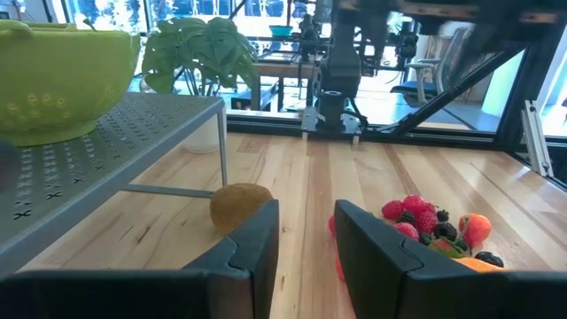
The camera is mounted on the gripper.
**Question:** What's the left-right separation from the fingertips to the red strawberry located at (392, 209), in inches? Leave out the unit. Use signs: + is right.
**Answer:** 4.9

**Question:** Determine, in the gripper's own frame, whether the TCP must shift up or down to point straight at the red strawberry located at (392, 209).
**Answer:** down

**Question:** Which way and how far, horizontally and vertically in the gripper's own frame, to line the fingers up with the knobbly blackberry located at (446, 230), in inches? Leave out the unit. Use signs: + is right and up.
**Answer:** 6.7, -5.0

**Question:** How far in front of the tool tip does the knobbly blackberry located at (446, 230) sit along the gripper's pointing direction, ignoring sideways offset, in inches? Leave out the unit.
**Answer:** 7.1

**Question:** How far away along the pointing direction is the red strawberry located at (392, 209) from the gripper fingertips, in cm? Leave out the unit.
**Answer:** 22.1

